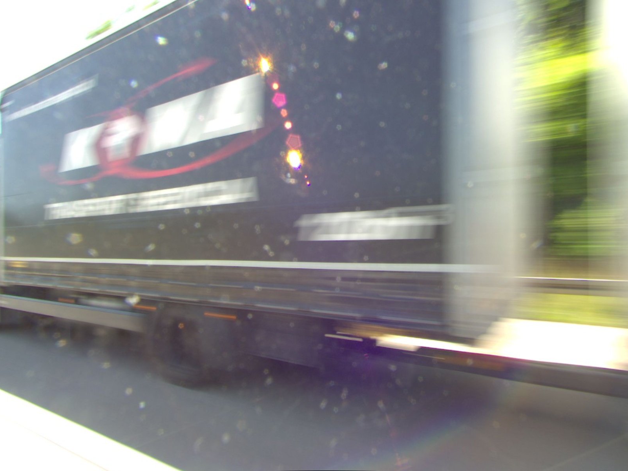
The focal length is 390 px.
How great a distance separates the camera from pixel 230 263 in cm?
359

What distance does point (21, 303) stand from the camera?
6.21 m

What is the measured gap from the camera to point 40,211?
5.74 meters

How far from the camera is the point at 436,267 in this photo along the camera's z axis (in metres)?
2.48

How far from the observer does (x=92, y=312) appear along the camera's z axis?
16.2ft

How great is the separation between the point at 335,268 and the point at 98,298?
395 cm

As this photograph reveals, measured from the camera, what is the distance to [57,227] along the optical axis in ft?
17.9

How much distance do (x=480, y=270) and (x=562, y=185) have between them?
34.5ft

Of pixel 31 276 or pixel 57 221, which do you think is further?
pixel 31 276

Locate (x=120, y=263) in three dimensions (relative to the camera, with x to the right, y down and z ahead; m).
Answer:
(-2.29, 0.32, 4.64)

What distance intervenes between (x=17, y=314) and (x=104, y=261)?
2796 millimetres

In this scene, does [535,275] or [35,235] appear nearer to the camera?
[535,275]

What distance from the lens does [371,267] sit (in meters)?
2.78

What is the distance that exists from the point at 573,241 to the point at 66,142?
37.8 ft

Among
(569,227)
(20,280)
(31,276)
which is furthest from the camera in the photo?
(569,227)

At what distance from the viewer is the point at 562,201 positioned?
1086 centimetres

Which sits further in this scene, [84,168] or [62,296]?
[62,296]

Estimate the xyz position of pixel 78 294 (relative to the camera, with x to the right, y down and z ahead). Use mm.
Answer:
(-3894, 953, 6491)

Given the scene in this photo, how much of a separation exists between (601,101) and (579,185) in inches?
398

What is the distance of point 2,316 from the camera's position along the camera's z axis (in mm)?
6567

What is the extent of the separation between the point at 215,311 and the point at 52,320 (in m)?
3.13

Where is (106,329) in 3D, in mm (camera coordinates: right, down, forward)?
(-2795, 1217, 5259)

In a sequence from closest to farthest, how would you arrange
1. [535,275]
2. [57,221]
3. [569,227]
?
[535,275], [57,221], [569,227]
